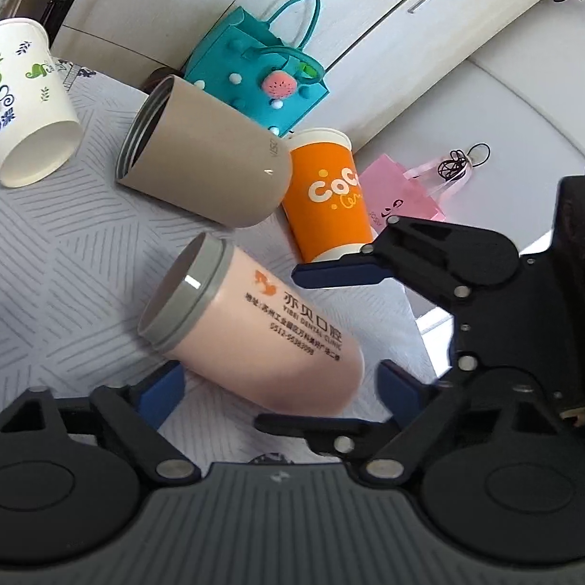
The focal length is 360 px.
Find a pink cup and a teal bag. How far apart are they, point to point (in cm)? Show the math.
Pink cup: at (259, 341), depth ≈ 14.4 cm
Teal bag: at (269, 78), depth ≈ 66.9 cm
Offset in the image plane ≈ 45.6 cm
Depth offset = 66.9 - 14.4 = 52.5 cm
Distance = √(offset in the image plane² + depth offset²) = √(45.6² + 52.5²) = 69.5 cm
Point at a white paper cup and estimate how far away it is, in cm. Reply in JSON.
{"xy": [17, 102], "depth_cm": 11.7}
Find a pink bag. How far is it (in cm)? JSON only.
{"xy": [408, 193], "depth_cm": 96.3}
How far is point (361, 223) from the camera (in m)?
0.289
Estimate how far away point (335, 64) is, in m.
0.888
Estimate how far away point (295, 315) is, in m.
0.155
